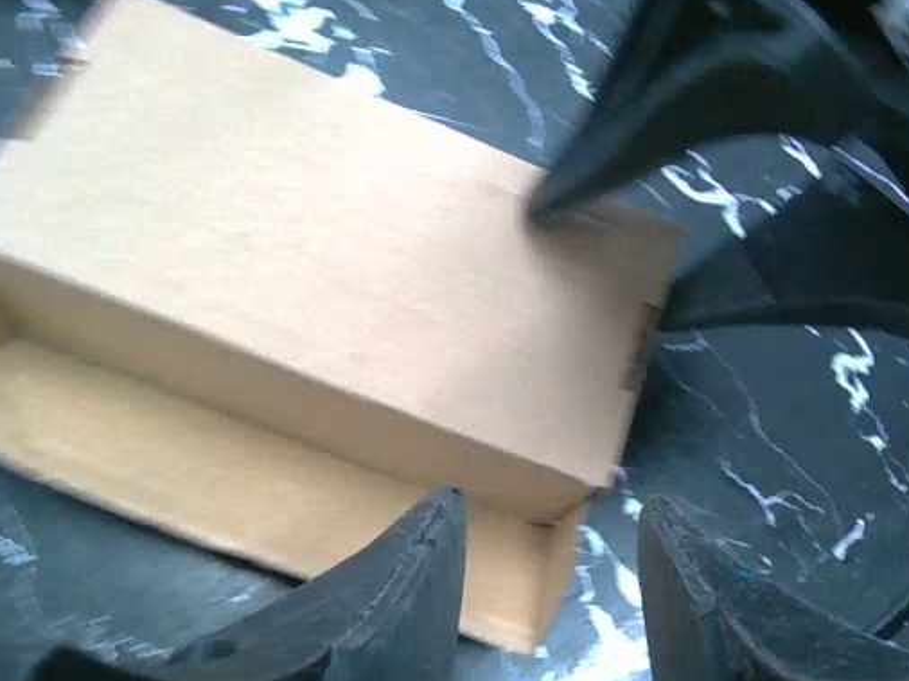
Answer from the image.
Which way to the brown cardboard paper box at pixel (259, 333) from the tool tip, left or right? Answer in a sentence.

Compared with the jaws, the brown cardboard paper box at pixel (259, 333) is off to the left.

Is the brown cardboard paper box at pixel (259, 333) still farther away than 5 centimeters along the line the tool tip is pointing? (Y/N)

Y

